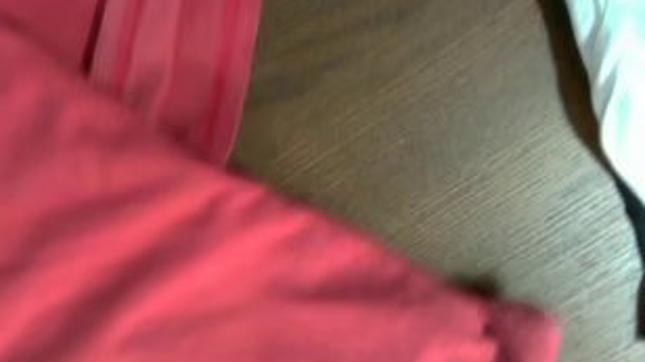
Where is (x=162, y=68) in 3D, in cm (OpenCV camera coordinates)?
(-6.3, -4.4, 26.2)

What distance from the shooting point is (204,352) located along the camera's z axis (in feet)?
0.928

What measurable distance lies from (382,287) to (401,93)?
8.2 cm

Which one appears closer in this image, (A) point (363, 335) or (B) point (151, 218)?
(B) point (151, 218)

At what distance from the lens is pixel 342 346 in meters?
0.290

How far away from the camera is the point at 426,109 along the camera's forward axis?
0.279 meters

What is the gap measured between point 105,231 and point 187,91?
6.5 centimetres

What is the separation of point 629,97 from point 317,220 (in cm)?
13.1

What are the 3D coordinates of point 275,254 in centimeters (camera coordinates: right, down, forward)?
(-2.0, 3.0, 28.0)

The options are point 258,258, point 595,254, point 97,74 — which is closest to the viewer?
point 97,74

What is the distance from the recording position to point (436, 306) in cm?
29.3

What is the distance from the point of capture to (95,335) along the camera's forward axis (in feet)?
0.897

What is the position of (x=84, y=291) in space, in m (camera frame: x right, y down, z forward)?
(-0.097, 0.045, 0.271)

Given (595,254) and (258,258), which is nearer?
(258,258)

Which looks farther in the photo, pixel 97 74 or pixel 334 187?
pixel 334 187

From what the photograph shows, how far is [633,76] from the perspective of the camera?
269mm

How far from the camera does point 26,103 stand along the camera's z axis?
253 millimetres

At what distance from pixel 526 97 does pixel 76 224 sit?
0.189 metres

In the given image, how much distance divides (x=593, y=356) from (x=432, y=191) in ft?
0.364

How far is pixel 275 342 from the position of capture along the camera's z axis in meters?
0.287

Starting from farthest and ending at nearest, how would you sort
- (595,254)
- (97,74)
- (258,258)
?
(595,254) → (258,258) → (97,74)

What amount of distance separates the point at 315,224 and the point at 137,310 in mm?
81

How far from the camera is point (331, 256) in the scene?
0.287m
